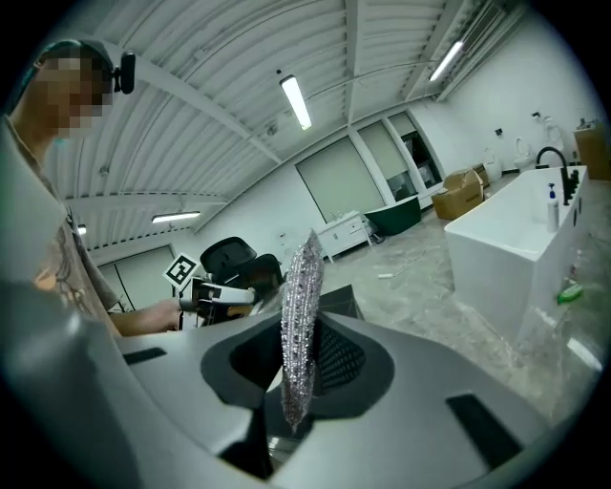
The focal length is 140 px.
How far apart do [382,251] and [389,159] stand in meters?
2.365

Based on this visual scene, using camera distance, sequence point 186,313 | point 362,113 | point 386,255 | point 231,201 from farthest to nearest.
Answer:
point 231,201 > point 362,113 > point 386,255 > point 186,313

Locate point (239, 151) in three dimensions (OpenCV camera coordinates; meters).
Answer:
(-1.200, -1.664, 2.301)

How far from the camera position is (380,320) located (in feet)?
3.570

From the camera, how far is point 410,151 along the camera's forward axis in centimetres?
278.5

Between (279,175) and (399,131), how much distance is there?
10.774ft

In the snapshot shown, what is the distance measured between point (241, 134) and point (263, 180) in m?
1.821

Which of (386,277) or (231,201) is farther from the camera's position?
(231,201)

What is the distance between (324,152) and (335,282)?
118.24 inches

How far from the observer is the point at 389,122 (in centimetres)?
261.7

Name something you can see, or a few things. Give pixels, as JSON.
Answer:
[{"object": "ribbed white ceiling", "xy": [219, 85]}]

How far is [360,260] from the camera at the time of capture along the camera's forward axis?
2.495 m

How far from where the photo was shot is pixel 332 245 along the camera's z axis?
9.965 feet

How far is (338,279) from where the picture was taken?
2.257 meters

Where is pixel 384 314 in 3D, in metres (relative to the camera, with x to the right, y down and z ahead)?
(0.723, 0.664, 1.122)

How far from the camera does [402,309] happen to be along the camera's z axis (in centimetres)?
105.0

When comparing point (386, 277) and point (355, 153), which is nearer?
point (386, 277)

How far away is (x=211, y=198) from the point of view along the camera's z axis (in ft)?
10.374
